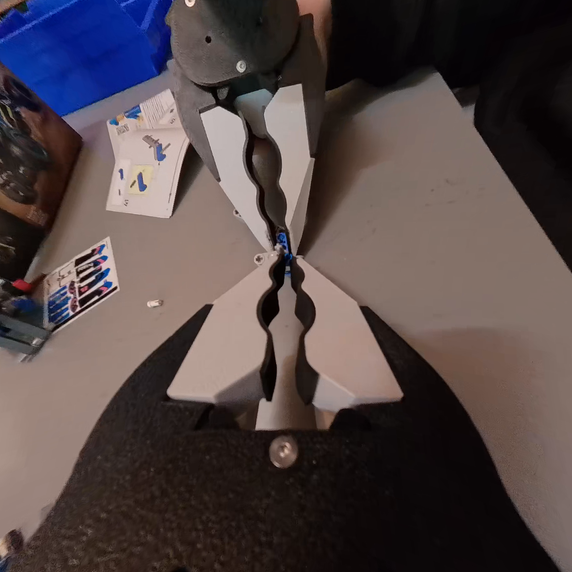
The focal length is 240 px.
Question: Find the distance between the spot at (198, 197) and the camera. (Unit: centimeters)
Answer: The depth is 25 centimeters.

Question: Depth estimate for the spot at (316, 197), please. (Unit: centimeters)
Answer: Roughly 20 centimeters from the viewpoint.

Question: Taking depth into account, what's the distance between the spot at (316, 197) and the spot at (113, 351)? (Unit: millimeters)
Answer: I'd say 211 millimeters.

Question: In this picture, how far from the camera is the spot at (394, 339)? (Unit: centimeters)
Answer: The camera is 8 centimeters from the spot at (394, 339).

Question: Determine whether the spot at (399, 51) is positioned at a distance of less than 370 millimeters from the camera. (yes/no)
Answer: Yes.

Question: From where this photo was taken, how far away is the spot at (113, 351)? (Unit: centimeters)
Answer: Looks like 20 centimeters.

